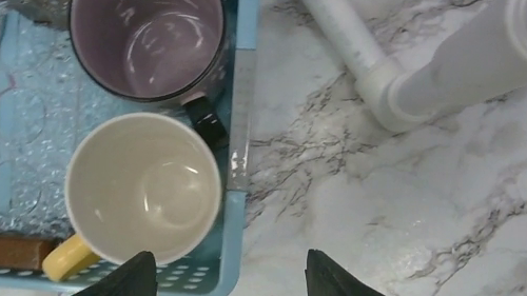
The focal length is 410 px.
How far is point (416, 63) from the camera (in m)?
0.306
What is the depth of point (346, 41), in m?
0.285
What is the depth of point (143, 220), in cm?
29.3
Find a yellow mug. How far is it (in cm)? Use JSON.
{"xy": [143, 186], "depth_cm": 30.8}
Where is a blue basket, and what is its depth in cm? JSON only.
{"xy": [202, 278], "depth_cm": 26.9}
